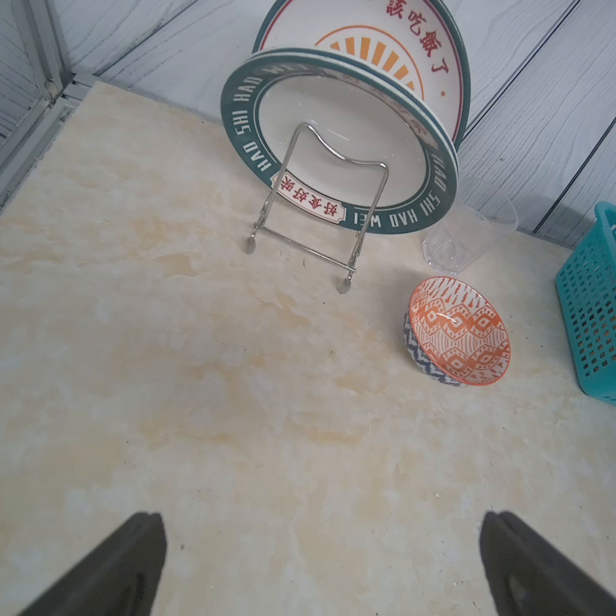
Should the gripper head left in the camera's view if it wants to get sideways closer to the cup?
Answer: No
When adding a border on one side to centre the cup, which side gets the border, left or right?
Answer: Right
